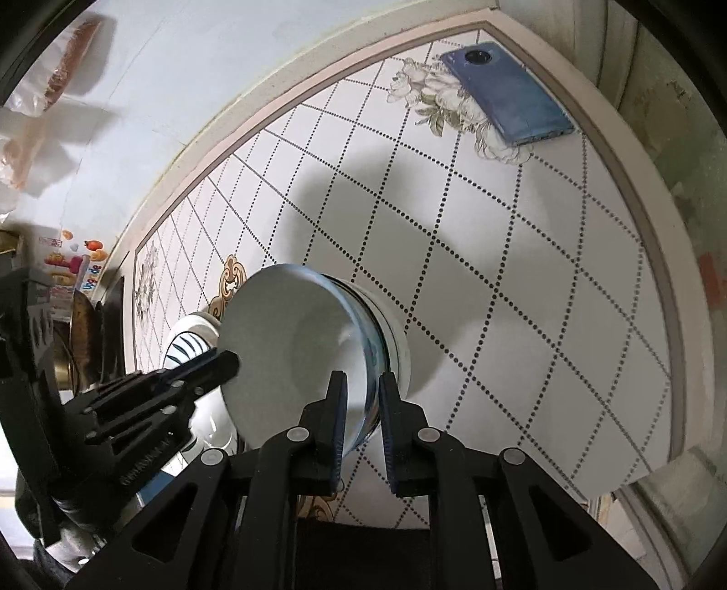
[INFO] the spot at pixel <277, 439> camera range: 71 millimeters
[INFO] the spot at pixel <139, 428> camera range: 82 millimeters
[INFO] the spot at pixel <235, 401> camera range: 155 millimeters
[INFO] the spot at pixel <354, 528> camera range: 196 millimeters
[INFO] the spot at pixel <405, 162> camera range: 222 millimeters
[INFO] the spot at pixel <203, 95> camera range: 290 millimeters
[INFO] est. distance the spot at pixel <277, 439> to the spot at pixel <235, 401>: 104 millimeters
[INFO] straight-line distance the spot at pixel <405, 162> to the spot at pixel <203, 95>: 337 millimeters
